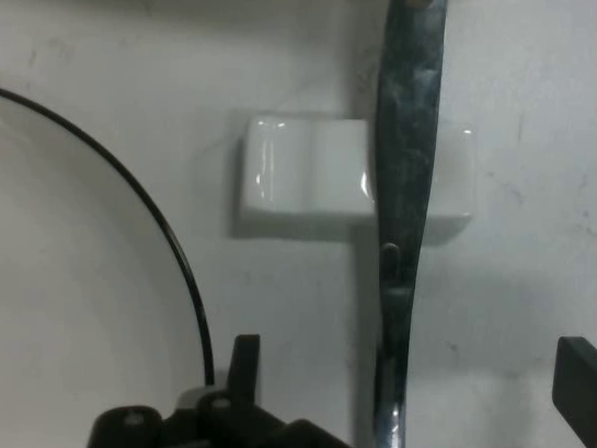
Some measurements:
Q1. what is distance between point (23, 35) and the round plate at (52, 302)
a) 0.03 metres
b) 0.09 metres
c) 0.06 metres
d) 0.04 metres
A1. b)

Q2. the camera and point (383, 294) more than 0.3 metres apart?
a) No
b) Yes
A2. a)

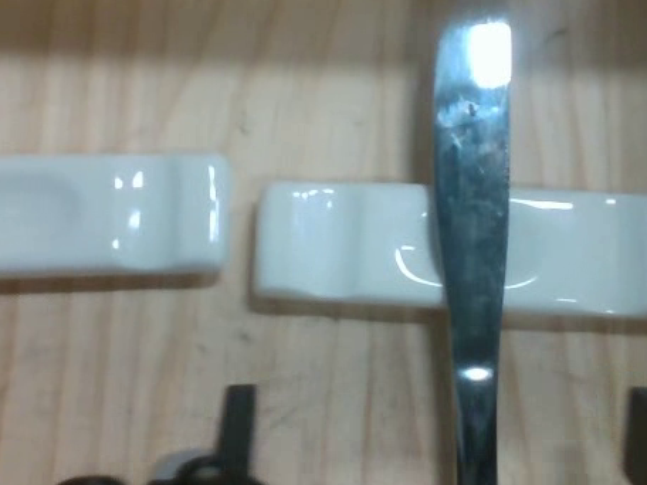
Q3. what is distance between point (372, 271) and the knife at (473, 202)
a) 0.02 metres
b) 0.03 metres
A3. b)

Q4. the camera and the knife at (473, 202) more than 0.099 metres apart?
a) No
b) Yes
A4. b)

